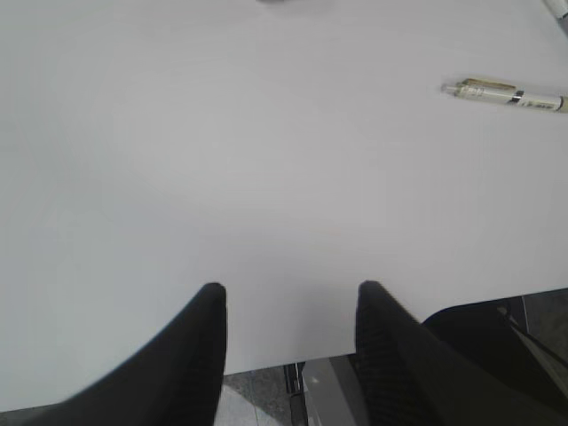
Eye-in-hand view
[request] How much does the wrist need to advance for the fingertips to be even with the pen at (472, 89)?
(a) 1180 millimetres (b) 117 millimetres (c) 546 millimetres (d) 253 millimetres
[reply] d
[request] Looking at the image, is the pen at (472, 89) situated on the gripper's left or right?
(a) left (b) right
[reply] b
